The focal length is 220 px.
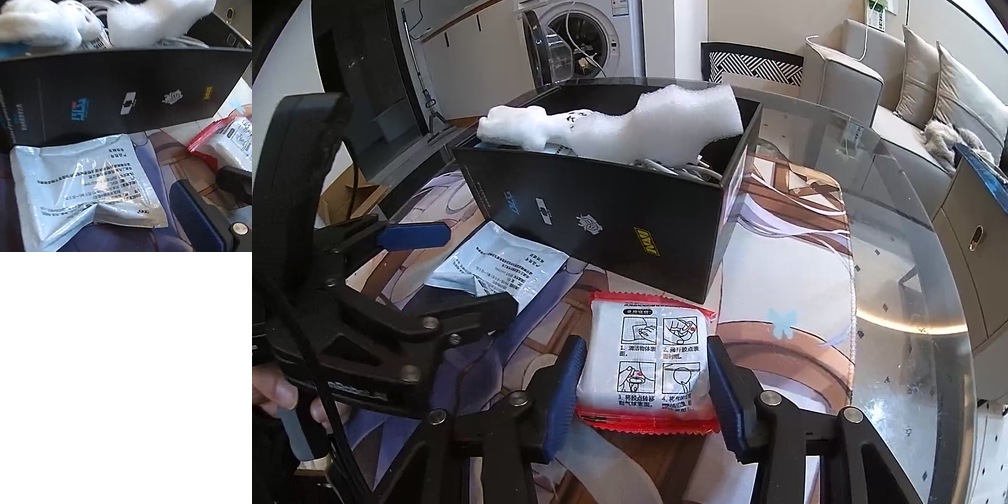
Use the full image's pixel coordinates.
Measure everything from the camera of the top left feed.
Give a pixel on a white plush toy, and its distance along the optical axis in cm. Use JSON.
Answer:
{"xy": [39, 25], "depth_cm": 8.1}

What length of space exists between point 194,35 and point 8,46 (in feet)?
0.524

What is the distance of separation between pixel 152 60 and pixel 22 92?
0.065m

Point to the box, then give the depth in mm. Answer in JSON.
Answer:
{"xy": [115, 94], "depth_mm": 118}

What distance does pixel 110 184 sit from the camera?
0.129 meters

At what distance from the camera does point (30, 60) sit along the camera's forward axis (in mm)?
81

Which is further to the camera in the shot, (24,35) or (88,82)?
(88,82)

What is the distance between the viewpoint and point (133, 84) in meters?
0.117

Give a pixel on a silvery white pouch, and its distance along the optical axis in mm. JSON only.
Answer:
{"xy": [86, 191], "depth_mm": 122}

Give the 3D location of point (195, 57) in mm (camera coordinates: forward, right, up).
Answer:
(117, 40, 37)

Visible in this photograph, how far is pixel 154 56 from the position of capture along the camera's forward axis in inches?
4.16

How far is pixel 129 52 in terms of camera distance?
98 millimetres

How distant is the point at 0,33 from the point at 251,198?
0.163 metres

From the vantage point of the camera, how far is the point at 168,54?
0.108 m

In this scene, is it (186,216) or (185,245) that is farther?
(185,245)

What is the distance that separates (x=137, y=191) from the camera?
130mm

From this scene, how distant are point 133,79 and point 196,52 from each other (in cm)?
3.9

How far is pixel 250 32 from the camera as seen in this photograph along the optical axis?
2.026ft

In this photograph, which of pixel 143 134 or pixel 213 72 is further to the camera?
pixel 143 134

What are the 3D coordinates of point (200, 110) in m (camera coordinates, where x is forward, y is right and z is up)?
(0.172, 0.061, 0.012)
